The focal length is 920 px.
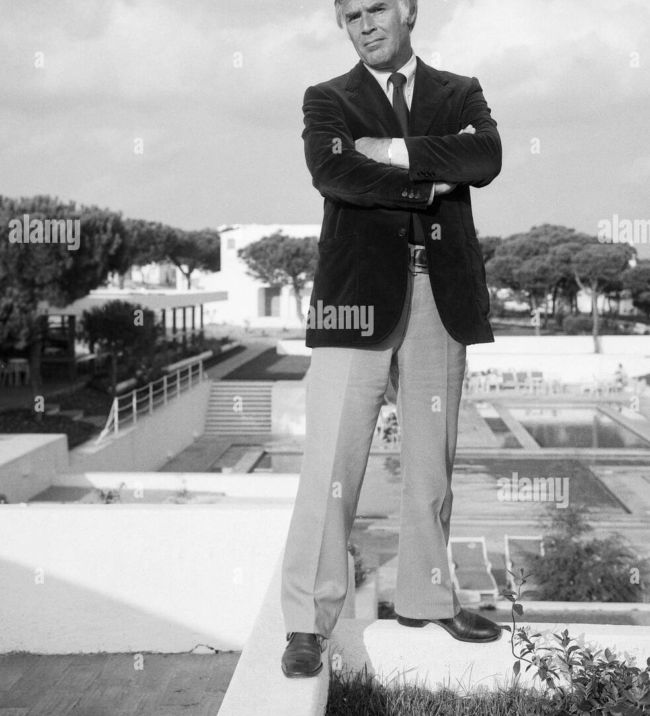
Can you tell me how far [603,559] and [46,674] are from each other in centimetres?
563

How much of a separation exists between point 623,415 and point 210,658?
19586mm

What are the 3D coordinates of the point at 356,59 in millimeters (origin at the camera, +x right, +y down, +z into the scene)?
(73, -696, 2139)

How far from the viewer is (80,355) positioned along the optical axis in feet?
78.5

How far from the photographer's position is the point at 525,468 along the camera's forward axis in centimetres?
1567

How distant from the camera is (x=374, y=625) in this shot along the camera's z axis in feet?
6.64

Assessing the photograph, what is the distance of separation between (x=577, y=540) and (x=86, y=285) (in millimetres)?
12931

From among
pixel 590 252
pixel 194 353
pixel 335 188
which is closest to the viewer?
pixel 335 188

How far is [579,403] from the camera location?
23.3 m

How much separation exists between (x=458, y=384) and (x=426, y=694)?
2.14ft

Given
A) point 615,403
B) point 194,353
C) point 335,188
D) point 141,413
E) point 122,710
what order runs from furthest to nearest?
point 194,353, point 615,403, point 141,413, point 122,710, point 335,188

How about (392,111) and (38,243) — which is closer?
(392,111)

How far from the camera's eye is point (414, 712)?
1.86 metres

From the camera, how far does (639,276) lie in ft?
113

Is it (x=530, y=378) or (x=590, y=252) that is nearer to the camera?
(x=530, y=378)

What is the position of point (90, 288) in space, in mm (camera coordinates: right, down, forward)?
(-4808, -1435, 18981)

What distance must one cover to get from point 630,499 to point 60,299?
1094 centimetres

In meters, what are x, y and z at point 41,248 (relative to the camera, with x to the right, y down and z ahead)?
(-5.34, -2.06, 17.40)

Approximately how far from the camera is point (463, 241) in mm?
1962

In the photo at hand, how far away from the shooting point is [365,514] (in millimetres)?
12123

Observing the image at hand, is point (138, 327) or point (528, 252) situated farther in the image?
point (528, 252)

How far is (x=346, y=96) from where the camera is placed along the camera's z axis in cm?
195

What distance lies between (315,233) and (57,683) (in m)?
40.8
